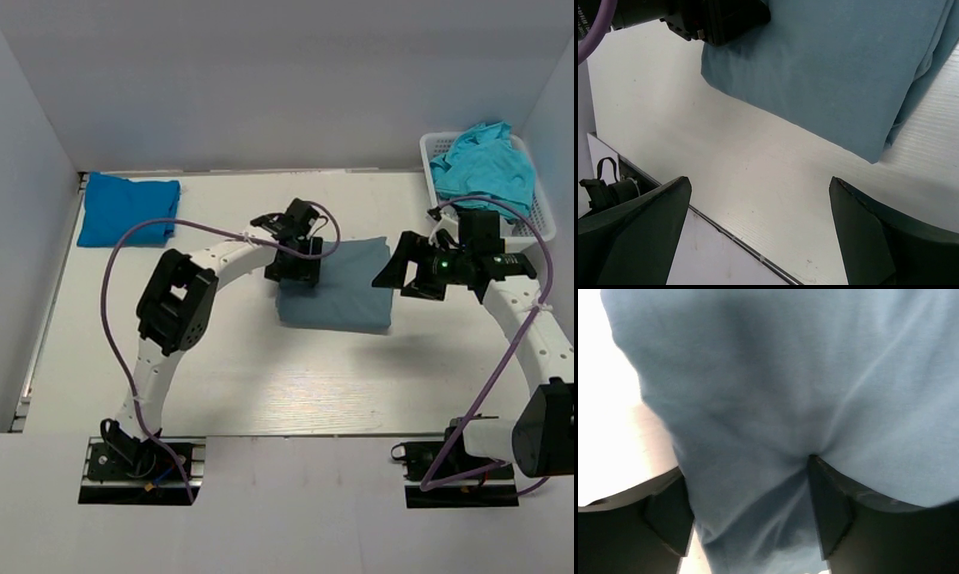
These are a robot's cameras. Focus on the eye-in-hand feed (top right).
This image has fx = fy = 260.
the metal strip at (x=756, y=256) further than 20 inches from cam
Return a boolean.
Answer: False
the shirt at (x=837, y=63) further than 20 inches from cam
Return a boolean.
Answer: False
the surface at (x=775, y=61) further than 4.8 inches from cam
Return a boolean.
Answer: True
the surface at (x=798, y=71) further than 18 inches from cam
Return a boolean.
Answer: False
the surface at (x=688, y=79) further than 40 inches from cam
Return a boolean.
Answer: False
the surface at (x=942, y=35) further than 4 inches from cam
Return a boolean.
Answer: True
